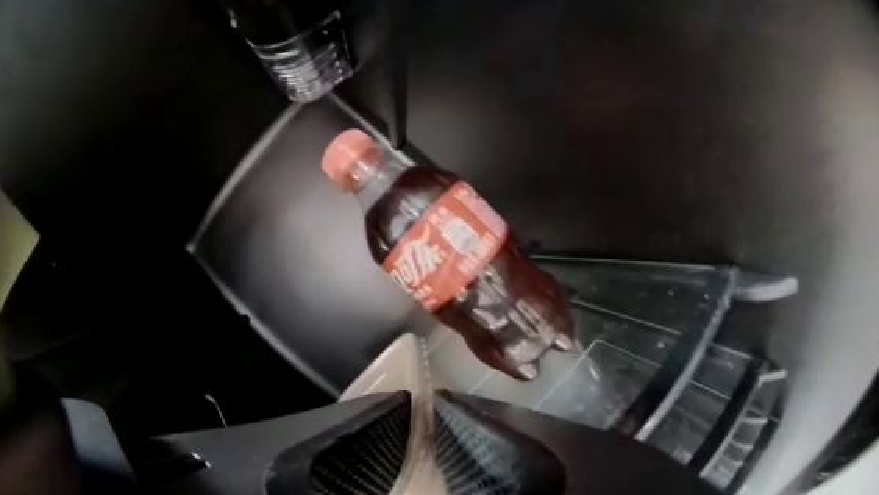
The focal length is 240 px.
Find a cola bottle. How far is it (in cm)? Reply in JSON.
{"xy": [434, 235], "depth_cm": 10.2}
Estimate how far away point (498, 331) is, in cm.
10.8
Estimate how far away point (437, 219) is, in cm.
10.1
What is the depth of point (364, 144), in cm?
11.3
